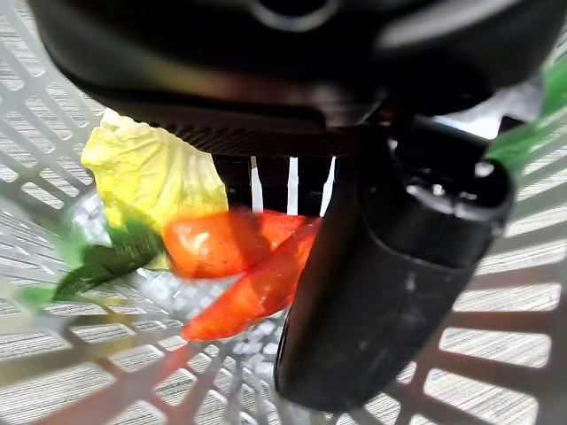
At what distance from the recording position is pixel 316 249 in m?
0.080

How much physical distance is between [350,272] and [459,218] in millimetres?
25

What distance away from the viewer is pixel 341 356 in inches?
2.98

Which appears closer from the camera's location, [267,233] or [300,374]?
[300,374]

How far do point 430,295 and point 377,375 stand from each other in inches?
1.38

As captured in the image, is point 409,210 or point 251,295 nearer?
point 409,210

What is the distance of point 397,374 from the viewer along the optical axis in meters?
0.079

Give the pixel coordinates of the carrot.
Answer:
(235,257)

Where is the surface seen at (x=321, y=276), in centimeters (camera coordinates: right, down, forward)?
(0.6, 1.4, 7.3)

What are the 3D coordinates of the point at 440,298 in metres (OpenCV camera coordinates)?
(0.031, 0.016, 0.059)

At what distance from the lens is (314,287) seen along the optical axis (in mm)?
76

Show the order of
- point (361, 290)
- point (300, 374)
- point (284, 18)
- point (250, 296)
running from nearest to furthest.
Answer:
1. point (284, 18)
2. point (361, 290)
3. point (300, 374)
4. point (250, 296)

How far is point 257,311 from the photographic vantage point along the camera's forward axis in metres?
0.129

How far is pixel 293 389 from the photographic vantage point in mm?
93

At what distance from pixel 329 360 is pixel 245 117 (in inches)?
2.70

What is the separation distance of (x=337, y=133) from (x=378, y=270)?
0.033 meters

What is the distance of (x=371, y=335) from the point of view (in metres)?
0.068

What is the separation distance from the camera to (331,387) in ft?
0.278
